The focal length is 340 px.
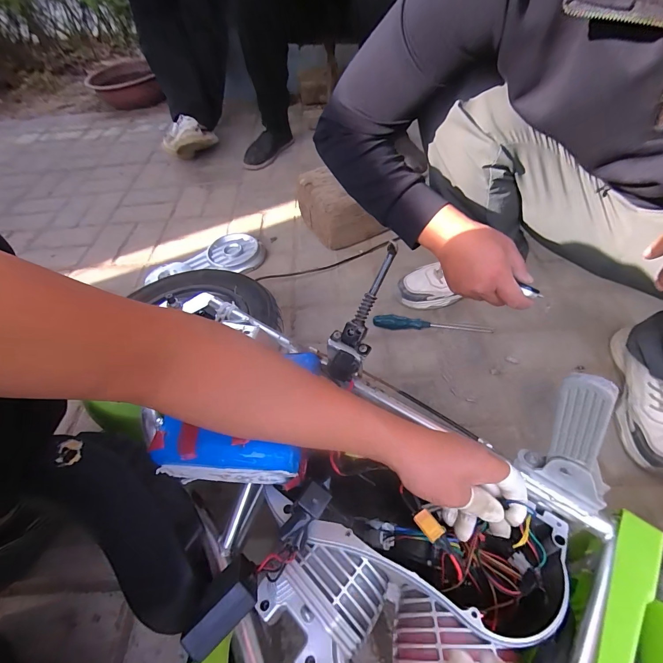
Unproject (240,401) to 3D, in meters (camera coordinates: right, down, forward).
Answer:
(-0.075, 0.058, 0.275)

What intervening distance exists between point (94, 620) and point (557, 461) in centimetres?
59.6

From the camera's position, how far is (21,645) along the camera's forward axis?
17.14 inches

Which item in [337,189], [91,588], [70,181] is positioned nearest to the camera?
[91,588]

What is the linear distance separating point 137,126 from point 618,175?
1765 millimetres

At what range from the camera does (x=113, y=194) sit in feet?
3.782

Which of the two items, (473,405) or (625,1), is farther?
(473,405)

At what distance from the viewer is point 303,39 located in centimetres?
104.7

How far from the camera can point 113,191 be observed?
3.806 ft

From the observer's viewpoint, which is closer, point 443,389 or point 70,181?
point 443,389

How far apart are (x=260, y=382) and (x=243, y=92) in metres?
1.410

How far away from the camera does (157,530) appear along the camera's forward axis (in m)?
0.334

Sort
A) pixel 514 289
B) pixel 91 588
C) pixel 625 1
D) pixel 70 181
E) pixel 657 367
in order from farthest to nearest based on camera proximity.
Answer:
pixel 70 181 > pixel 657 367 > pixel 91 588 > pixel 514 289 > pixel 625 1

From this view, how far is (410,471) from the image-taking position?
292mm

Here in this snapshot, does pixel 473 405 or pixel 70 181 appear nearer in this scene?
pixel 473 405

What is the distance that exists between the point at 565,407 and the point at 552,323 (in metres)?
0.488

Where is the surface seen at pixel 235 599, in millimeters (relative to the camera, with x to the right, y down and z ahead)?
(-77, 212, 267)

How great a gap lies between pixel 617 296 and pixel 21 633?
1141 millimetres

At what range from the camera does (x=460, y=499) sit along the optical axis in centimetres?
28.6

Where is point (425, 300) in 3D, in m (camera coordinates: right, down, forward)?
(0.202, -0.067, 0.720)

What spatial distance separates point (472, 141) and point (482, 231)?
4.51 inches

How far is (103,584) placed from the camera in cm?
46.4

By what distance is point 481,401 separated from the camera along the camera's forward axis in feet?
1.951
